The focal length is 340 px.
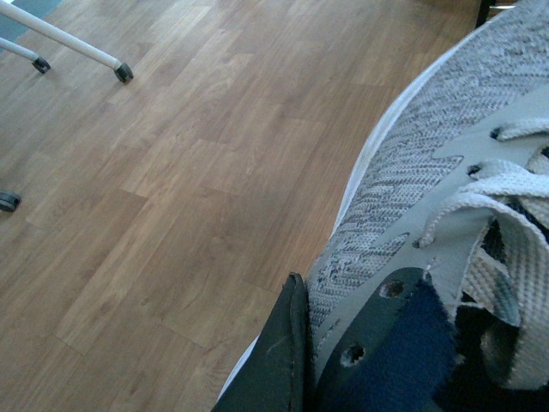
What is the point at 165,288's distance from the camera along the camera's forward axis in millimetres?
664

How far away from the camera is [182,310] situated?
62.7 centimetres

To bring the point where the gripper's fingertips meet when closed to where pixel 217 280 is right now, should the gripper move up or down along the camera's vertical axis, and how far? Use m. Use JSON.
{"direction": "down", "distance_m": 0.108}

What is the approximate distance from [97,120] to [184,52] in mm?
369

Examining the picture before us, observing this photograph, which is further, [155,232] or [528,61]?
[155,232]

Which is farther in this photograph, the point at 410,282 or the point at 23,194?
the point at 23,194

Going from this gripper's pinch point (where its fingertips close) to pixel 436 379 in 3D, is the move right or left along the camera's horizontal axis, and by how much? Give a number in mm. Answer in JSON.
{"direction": "right", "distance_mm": 19}

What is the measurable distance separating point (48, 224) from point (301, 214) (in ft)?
2.176

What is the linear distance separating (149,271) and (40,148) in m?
0.693

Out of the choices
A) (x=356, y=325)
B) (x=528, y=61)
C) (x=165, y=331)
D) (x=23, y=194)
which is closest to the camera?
(x=356, y=325)

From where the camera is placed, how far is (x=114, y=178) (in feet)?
2.920

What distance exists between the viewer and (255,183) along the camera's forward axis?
2.432 feet

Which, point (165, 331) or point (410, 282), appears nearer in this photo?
point (410, 282)

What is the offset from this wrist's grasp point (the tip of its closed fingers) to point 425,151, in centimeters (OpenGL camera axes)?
(3.7, 3.9, -0.1)

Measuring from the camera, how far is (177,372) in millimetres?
567

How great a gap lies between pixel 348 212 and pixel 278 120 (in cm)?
75.6

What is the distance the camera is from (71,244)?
807 mm

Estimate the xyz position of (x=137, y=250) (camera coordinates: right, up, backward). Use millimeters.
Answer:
(-295, -85, -738)

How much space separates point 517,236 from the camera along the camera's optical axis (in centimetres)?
6.9

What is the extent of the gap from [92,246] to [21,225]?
0.278 meters

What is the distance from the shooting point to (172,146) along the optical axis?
2.936 ft

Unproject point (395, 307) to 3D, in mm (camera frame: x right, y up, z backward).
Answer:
(24, -19, -67)

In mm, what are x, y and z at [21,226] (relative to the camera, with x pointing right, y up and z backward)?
(-663, -40, -892)

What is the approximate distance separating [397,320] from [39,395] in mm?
777

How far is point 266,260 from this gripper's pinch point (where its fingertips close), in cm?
53.5

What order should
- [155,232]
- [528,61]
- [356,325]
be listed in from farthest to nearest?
[155,232] > [528,61] > [356,325]

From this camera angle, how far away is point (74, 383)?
2.009 ft
